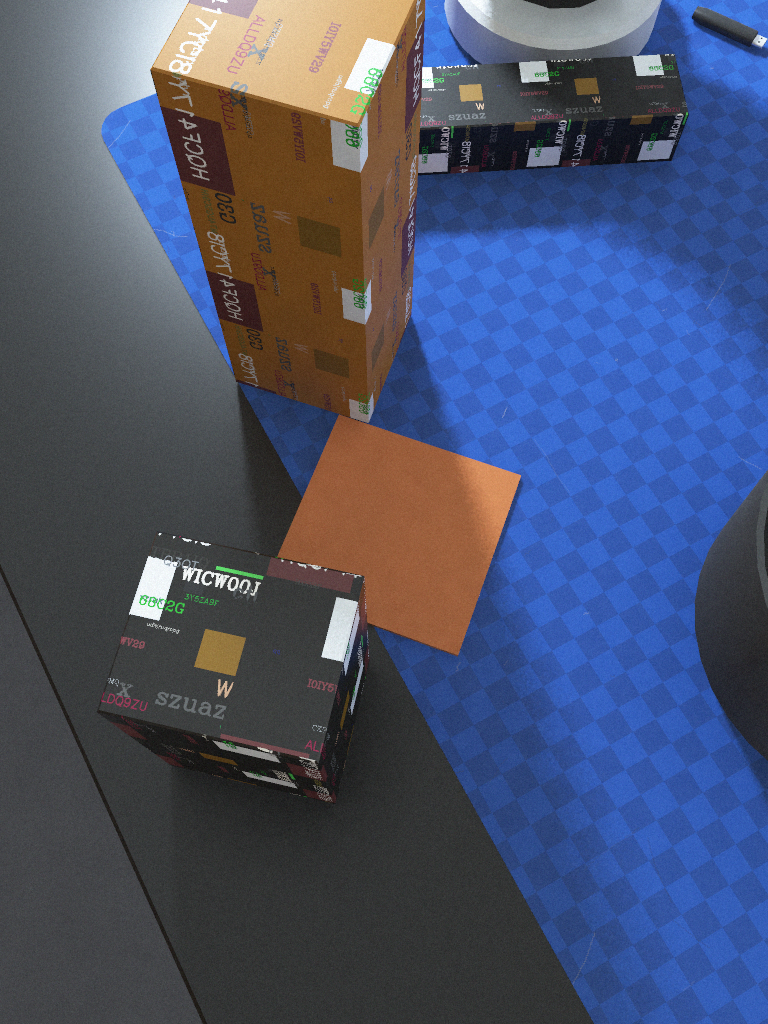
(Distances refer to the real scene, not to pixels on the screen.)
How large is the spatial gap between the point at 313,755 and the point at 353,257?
19.0 cm

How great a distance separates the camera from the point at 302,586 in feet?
1.18

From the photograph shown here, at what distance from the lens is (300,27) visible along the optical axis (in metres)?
0.34

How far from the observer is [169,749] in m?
0.40

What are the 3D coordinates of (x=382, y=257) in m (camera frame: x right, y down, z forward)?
(-0.001, -0.108, 0.429)

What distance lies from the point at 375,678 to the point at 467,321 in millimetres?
201

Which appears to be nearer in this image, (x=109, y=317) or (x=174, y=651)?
(x=174, y=651)

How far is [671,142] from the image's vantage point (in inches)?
22.63

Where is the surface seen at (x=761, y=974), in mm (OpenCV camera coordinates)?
(160, 196, 430)

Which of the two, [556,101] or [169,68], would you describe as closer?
[169,68]

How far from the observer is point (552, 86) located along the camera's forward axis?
562 mm

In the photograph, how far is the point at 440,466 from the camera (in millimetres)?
515

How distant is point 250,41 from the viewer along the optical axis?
342mm

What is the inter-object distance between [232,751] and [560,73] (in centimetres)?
41.6

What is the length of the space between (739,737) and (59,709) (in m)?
0.83

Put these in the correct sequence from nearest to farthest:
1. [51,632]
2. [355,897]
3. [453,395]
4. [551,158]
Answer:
[355,897], [51,632], [453,395], [551,158]

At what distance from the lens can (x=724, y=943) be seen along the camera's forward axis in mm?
435
